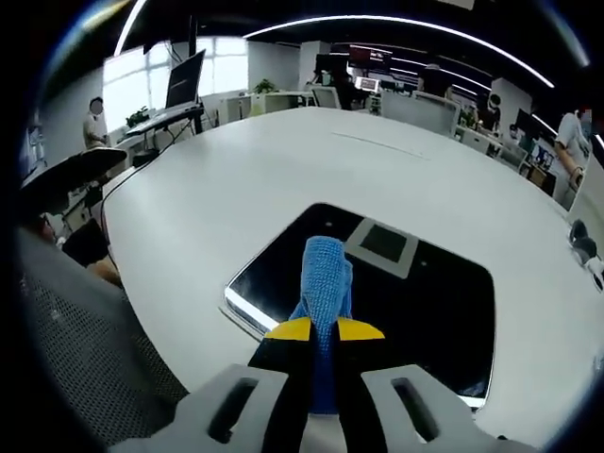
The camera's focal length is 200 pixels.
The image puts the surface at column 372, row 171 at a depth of 331 millimetres.
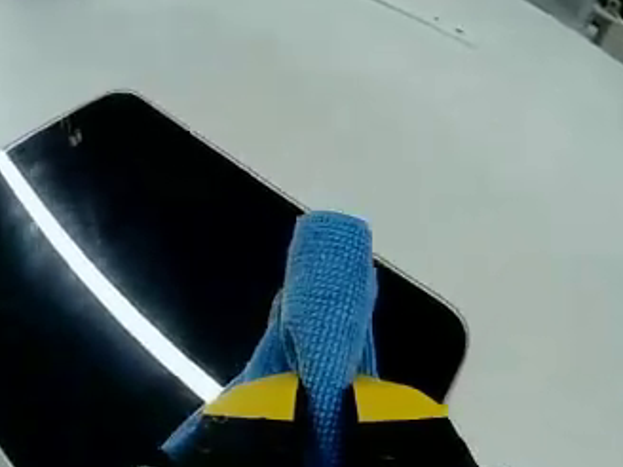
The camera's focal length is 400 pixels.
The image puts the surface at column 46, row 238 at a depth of 140 millimetres.
